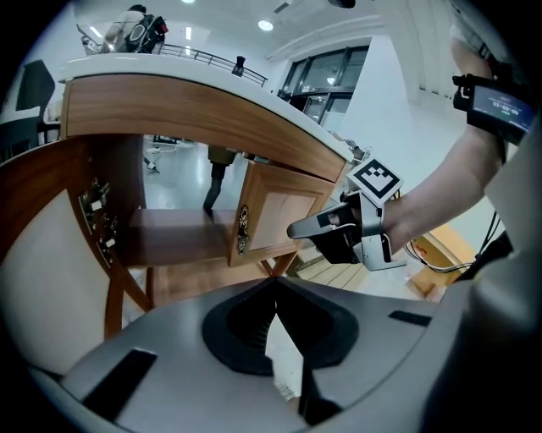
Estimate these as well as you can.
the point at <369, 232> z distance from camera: 5.6 in.
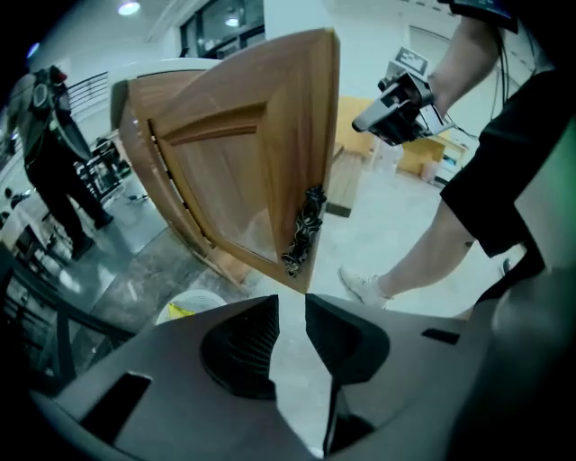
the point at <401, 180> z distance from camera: 58.5 in.
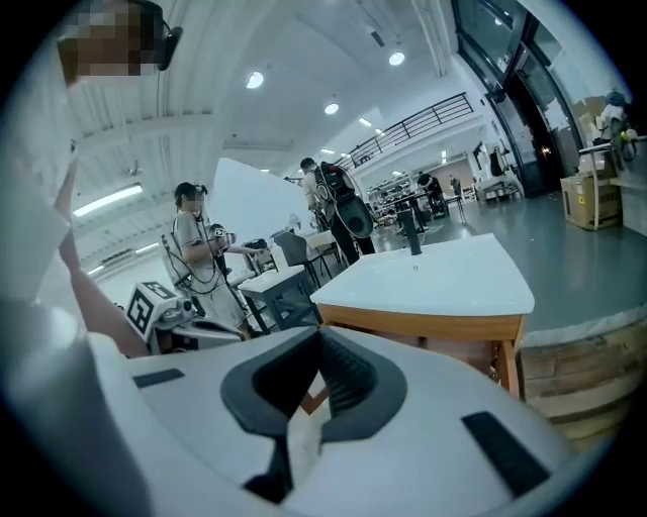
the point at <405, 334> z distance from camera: 13.3 in.
